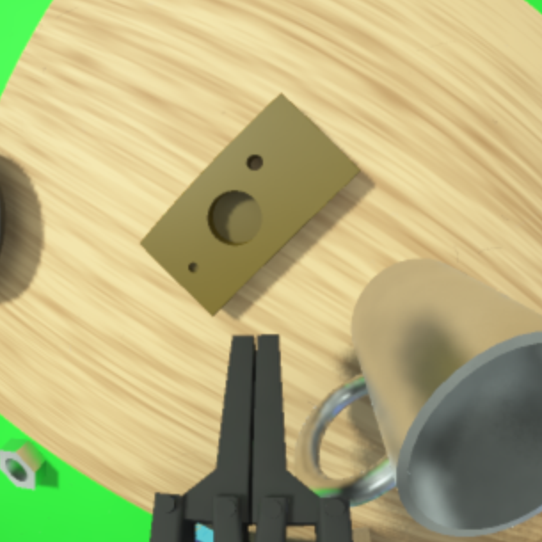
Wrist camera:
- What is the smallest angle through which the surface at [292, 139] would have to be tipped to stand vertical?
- ~90°.
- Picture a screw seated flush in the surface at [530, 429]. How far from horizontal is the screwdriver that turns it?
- ~0°.
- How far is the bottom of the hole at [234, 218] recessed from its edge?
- ~0.01m.
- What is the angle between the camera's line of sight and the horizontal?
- ~78°.
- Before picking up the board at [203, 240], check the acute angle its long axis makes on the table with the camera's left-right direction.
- ~45°.
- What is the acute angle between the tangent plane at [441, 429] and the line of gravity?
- ~0°.
